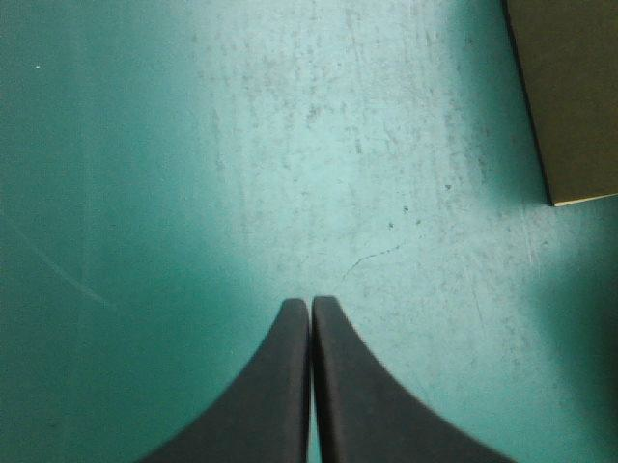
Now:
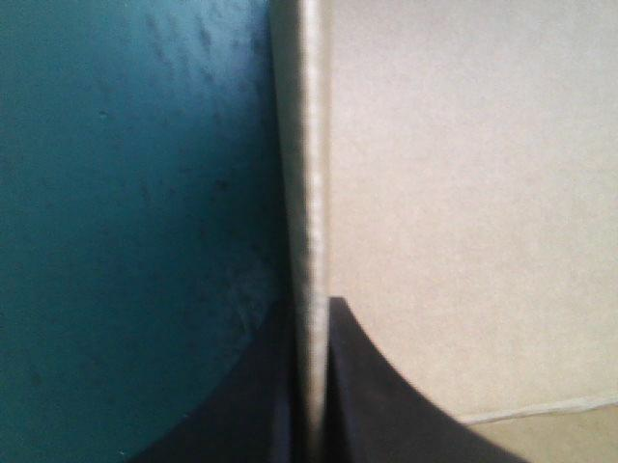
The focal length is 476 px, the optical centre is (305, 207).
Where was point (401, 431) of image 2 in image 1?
on the gripper
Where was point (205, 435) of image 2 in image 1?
on the gripper
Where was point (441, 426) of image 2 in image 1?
on the gripper
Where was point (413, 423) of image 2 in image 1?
on the gripper
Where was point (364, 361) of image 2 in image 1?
on the gripper
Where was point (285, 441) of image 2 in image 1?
on the gripper
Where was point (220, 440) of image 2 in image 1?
on the gripper
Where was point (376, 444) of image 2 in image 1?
on the gripper
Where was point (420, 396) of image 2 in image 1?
on the gripper
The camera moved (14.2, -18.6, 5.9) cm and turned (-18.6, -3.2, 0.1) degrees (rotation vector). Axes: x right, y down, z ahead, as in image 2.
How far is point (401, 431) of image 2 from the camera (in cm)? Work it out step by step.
Same point in image 1: it moves with the camera, so can't triangulate
Depth ≈ 6.4 cm
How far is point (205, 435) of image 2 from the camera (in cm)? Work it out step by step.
Same point in image 1: it moves with the camera, so can't triangulate
Depth ≈ 6.4 cm
